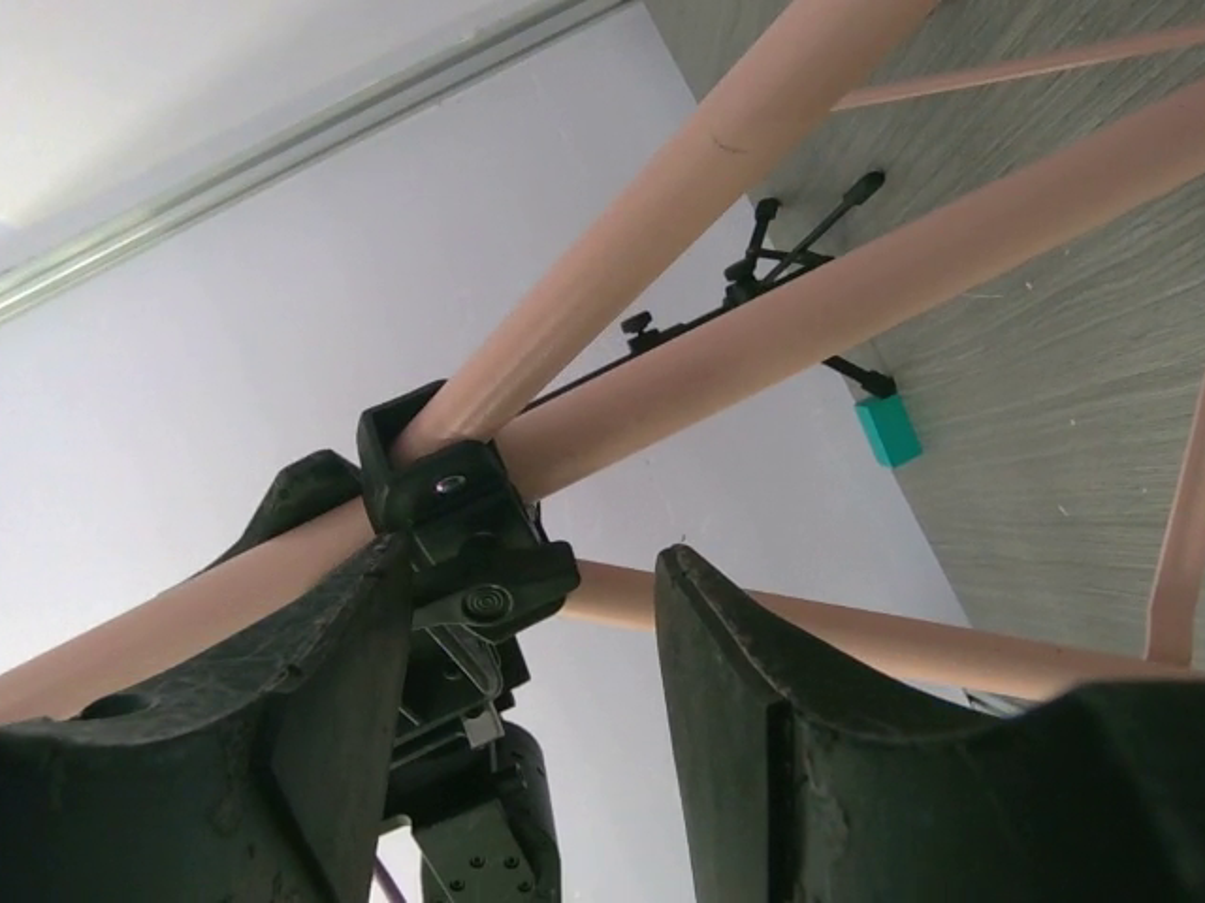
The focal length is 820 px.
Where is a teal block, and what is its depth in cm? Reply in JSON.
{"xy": [883, 414], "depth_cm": 58.8}
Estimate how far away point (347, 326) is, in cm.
78.3
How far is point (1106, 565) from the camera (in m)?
0.43
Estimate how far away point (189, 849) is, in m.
0.06
